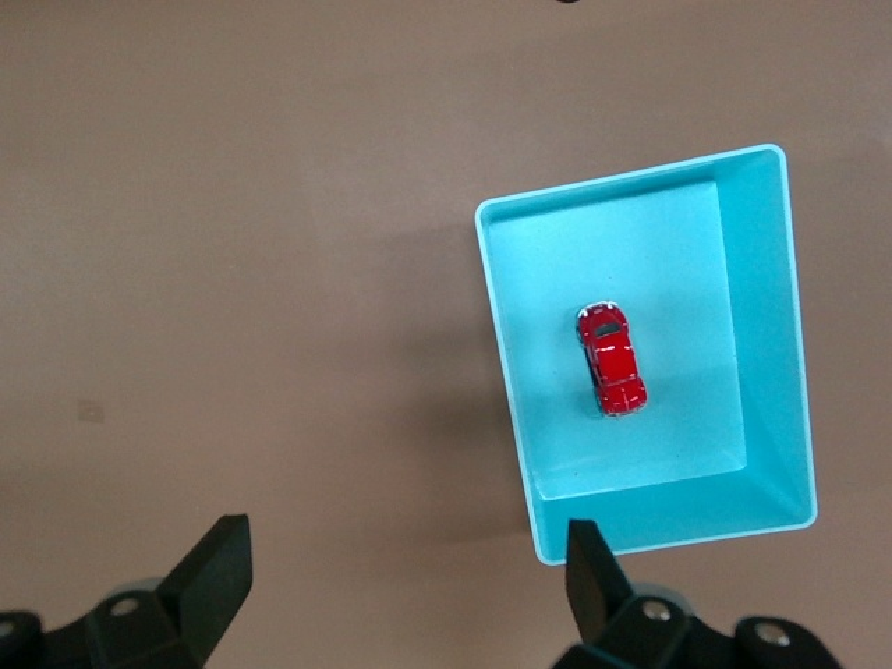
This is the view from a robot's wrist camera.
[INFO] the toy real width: 1.7 in
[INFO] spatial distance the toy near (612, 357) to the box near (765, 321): 5.3 in
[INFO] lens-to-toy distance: 19.8 in
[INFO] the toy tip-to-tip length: 4.3 in
